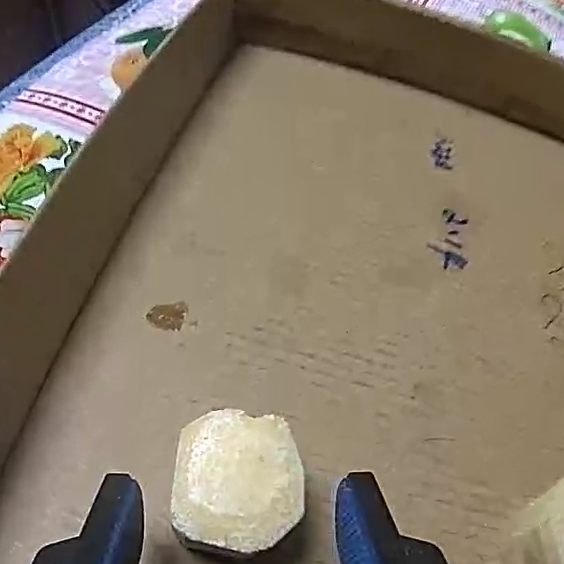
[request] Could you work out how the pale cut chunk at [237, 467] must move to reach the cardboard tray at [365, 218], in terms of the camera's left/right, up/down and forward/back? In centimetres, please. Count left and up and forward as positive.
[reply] [-4.3, +6.6, +7.7]
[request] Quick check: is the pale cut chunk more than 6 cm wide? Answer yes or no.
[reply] No.
